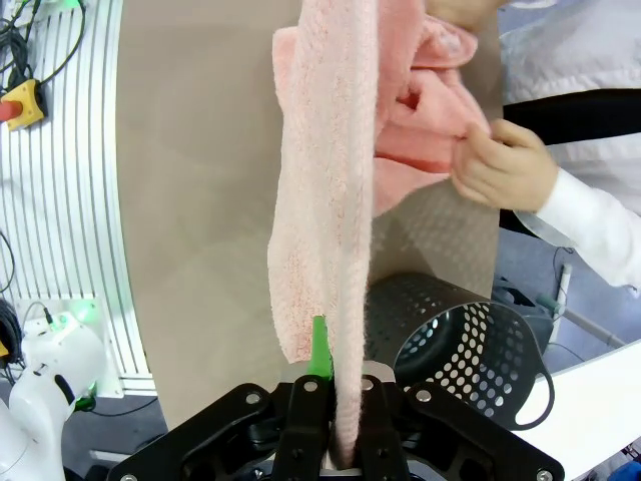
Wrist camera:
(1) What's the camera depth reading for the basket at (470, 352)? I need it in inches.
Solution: 21.4 in
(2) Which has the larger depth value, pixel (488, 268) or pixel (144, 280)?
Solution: Pixel (488, 268)
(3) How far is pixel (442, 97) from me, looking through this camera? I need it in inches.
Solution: 14.9 in
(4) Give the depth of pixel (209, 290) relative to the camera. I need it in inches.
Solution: 20.2 in
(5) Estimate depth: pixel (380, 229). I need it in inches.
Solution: 20.9 in
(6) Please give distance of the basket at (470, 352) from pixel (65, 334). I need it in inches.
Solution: 29.3 in
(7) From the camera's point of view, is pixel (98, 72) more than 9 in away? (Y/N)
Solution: Y
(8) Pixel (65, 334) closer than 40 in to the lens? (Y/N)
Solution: Y
